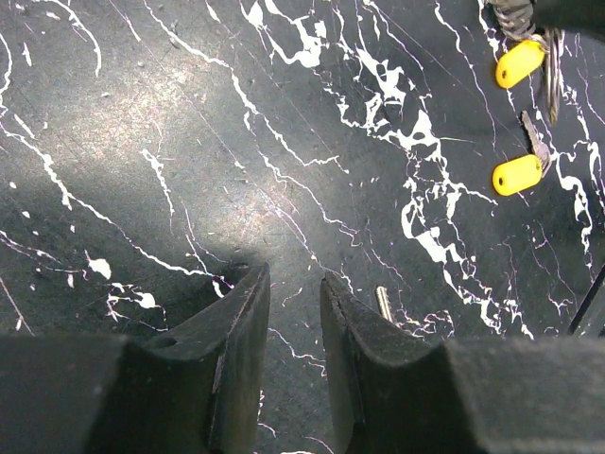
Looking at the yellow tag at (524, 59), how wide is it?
0.021 m

